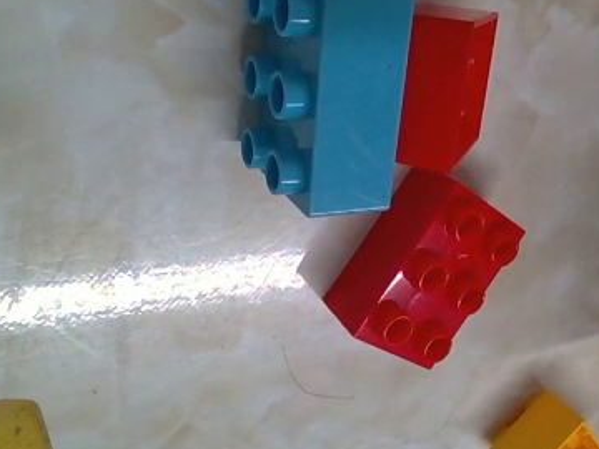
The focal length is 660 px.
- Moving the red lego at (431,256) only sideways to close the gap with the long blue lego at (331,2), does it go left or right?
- left
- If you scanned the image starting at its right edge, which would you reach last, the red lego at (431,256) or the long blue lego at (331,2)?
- the long blue lego
